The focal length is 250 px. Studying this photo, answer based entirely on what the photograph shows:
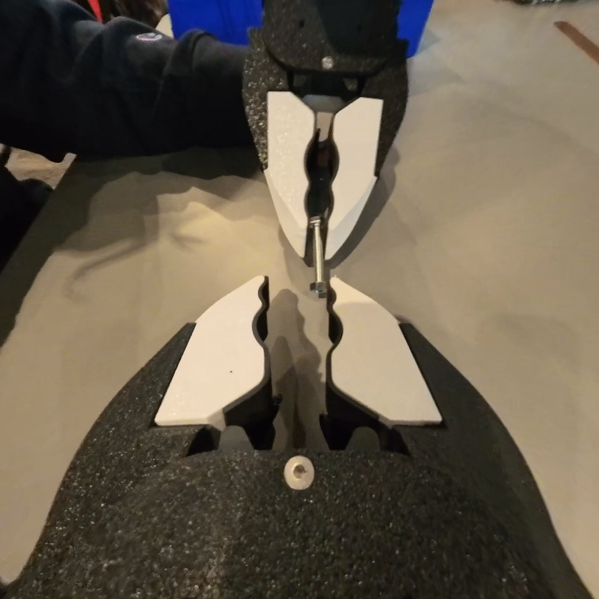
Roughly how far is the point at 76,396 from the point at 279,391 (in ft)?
0.390

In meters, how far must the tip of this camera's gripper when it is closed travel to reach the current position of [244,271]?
0.057

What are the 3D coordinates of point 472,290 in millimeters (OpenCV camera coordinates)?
(116, -6, 168)

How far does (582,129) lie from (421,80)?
16.6 cm

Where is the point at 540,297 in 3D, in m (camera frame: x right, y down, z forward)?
(0.156, -0.001, 0.163)

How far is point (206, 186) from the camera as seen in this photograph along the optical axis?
0.225m

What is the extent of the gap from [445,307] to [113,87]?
303 millimetres

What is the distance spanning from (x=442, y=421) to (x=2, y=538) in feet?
0.662

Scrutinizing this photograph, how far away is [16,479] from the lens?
0.424ft

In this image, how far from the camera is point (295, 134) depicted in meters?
0.141

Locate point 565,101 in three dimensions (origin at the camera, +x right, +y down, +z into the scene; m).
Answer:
(0.275, -0.205, 0.260)

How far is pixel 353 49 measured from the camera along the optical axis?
0.134m

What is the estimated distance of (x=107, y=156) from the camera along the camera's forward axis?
247mm

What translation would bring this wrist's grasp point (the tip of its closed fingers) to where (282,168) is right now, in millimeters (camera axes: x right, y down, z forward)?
(-10, -65, 1)

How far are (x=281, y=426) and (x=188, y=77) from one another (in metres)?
0.260

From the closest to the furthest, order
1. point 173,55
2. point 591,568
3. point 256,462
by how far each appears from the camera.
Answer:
point 256,462
point 591,568
point 173,55

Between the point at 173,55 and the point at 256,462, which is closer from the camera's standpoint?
the point at 256,462

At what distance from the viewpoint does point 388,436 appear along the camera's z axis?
6.2 cm

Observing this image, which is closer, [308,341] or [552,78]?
[308,341]

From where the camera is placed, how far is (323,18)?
5.20 inches

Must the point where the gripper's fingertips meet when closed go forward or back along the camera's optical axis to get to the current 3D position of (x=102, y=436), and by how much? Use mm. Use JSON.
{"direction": "back", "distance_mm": 85}

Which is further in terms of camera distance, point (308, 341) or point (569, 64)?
point (569, 64)

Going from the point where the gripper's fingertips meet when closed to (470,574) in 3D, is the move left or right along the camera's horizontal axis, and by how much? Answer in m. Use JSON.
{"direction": "right", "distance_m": 0.025}

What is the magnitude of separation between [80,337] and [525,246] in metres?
0.313

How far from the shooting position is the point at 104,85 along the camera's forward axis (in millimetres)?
201

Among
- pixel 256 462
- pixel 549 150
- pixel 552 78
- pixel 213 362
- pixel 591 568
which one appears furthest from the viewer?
pixel 552 78

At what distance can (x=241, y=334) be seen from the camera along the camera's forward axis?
0.088 meters
